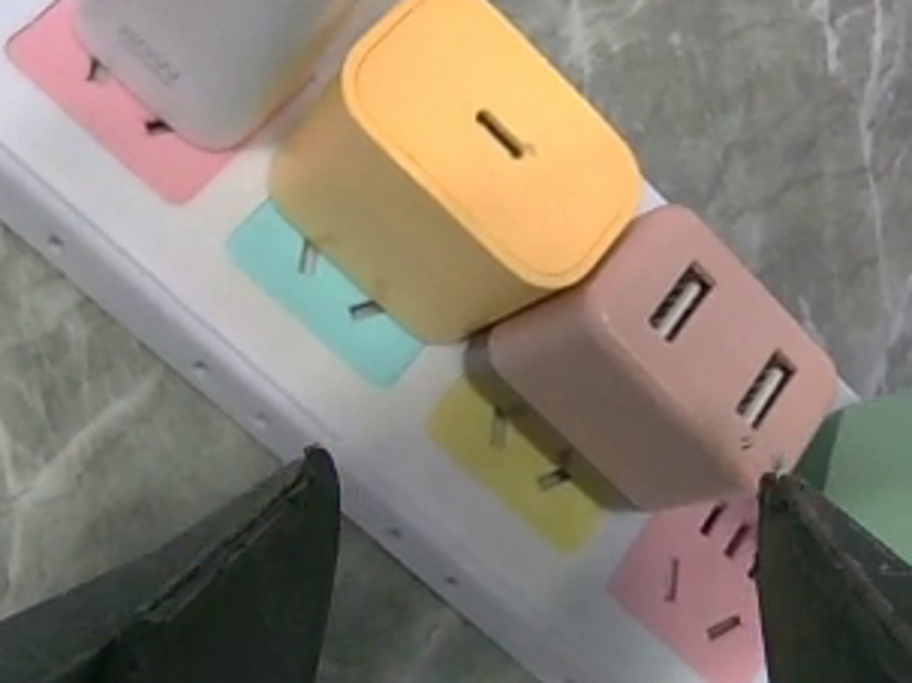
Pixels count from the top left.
For the yellow charger at x=462, y=166 to reach the pink charger at x=657, y=362, which vertical direction in the image does it need to move? Down.
To reach the pink charger at x=657, y=362, does the yellow charger at x=462, y=166 need to go left or right, judging by the image? Right.
Considering the gripper fingers open to 2 cm, is the yellow charger at x=462, y=166 narrow enough to fit between them? True or false? False.
left or right: which way should the free pink socket move to be centred horizontally in the shot? Left.
Which vertical direction in the frame gets the pink charger at x=657, y=362 over to the free pink socket? Down.
